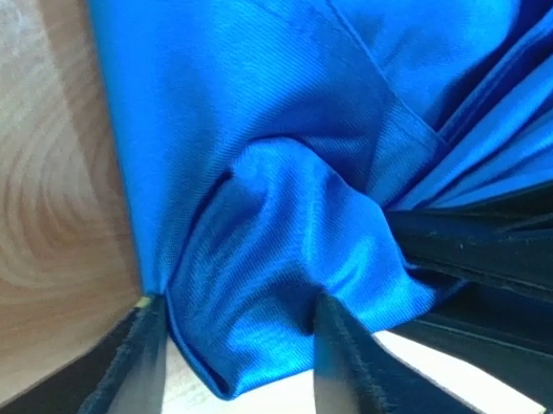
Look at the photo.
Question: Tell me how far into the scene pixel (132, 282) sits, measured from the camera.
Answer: 0.147 m from the camera.

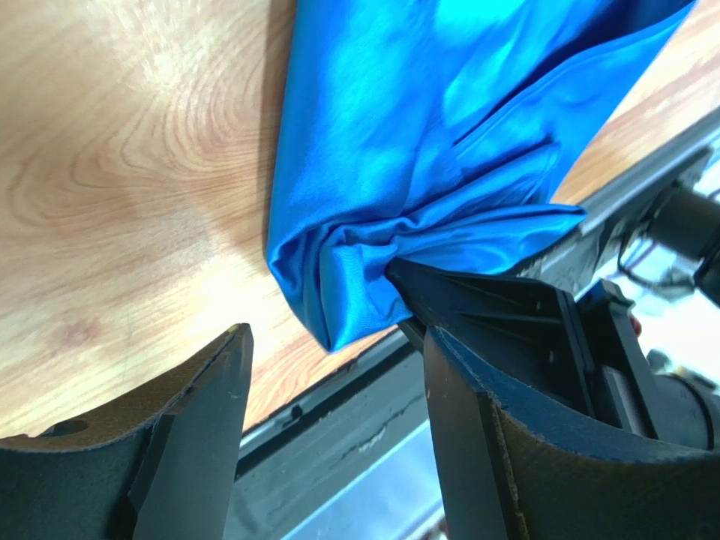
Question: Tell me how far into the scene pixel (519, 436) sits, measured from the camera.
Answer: 0.071 m from the camera.

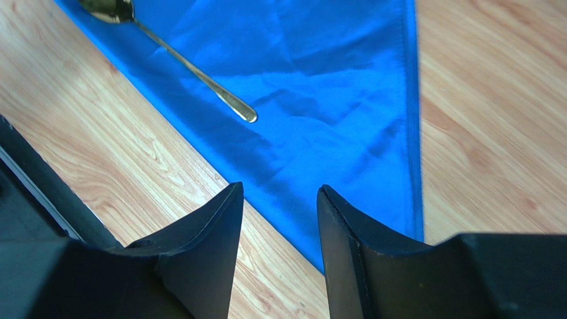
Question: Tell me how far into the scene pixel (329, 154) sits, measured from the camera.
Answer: 0.236 m from the camera.

